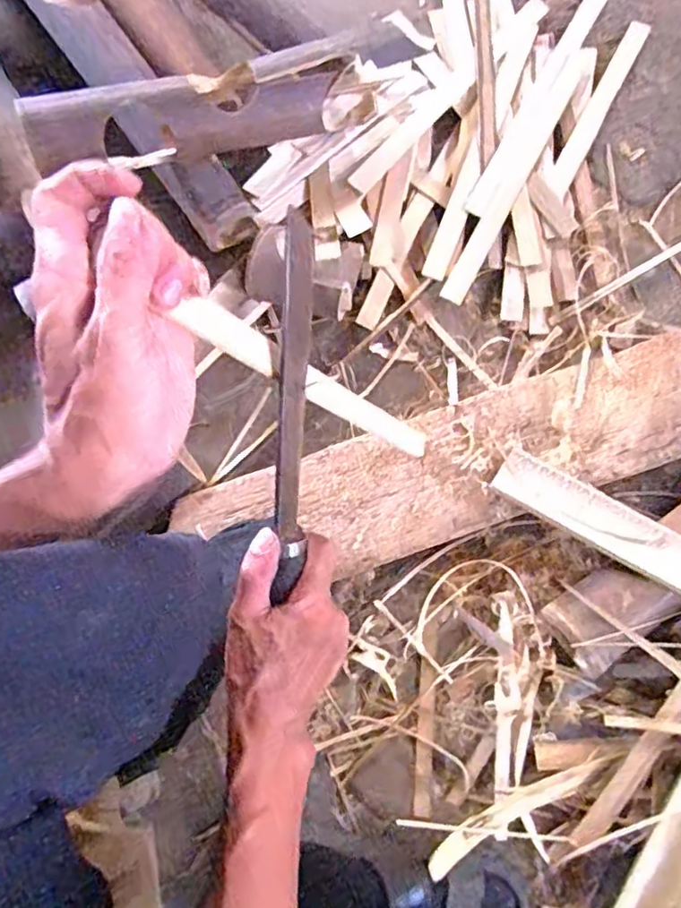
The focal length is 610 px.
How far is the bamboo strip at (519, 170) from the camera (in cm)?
65.0
